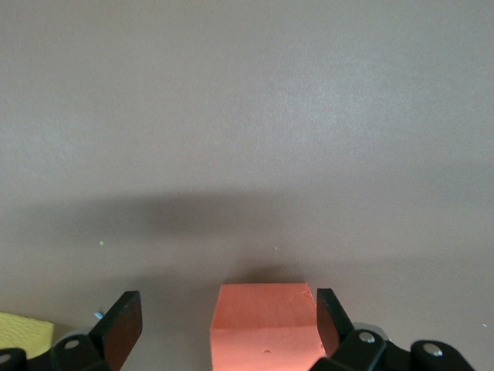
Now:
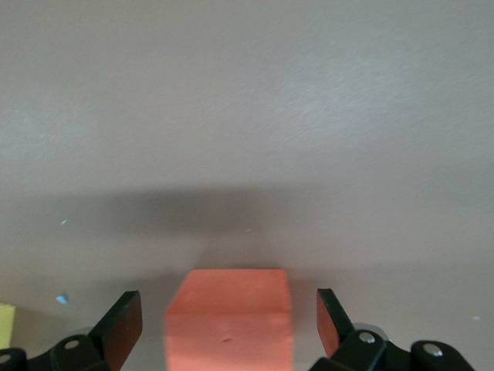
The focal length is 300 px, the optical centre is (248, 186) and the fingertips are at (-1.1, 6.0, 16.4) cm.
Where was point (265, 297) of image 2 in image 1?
[295, 309]
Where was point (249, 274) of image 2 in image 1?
[275, 288]
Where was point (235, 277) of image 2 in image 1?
[263, 290]
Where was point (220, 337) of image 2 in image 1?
[260, 348]
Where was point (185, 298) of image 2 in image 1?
[224, 313]
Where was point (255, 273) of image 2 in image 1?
[282, 288]
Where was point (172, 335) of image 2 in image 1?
[217, 348]
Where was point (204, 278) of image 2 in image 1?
[237, 293]
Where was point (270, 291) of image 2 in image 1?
[298, 305]
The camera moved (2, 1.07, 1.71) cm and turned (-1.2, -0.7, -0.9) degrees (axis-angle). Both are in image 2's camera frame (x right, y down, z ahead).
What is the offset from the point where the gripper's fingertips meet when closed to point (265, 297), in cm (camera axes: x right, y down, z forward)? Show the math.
In image 1: (295, 309)
Lens distortion: small
With the camera's turn undone = (295, 309) rotated by (1.2, 0.7, 0.9) degrees = (296, 303)
Disparity in x = 296 - 265 = 31 px
Pixels from centre = 296 - 248 = 48 px
Depth = (focal length * move right - pixels from centre * move ahead) / disparity = (300 * 2 - 48 * 1.71) / 31 = (600 - 82.08) / 31 = 517.92 / 31 = 16.7 cm
Right of the camera = (x - centre x) * depth / focal length = (265 - 248) * 16.7 / 300 = 0.9 cm
Down from the camera = (y - centre y) * depth / focal length = (297 - 186) * 16.7 / 300 = 6.2 cm
From the fingertips = (right, down, depth) - fingertips = (0.9, 6.2, 16.7) - (-1.1, 6.0, 16.4) = (2.0, 0.2, 0.3) cm
Is that point where the fingertips would close? maybe
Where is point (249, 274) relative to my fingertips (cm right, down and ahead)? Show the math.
In image 1: (275, 288)
Lens distortion: small
With the camera's turn undone = (275, 288) rotated by (1.2, 0.7, 0.9) degrees = (277, 282)
Disparity in x = 277 - 249 = 28 px
Pixels from centre = 277 - 248 = 29 px
Depth = (focal length * move right - pixels from centre * move ahead) / disparity = (300 * 2 - 29 * 1.71) / 28 = (600 - 49.59) / 28 = 550.41 / 28 = 19.7 cm
Right of the camera = (x - centre x) * depth / focal length = (249 - 248) * 19.7 / 300 = 0.1 cm
Down from the camera = (y - centre y) * depth / focal length = (274 - 186) * 19.7 / 300 = 5.8 cm
From the fingertips = (right, down, depth) - fingertips = (0.1, 5.8, 19.7) - (-1.1, 6.0, 16.4) = (1.2, -0.2, 3.3) cm
Is that point where the fingertips would close? no
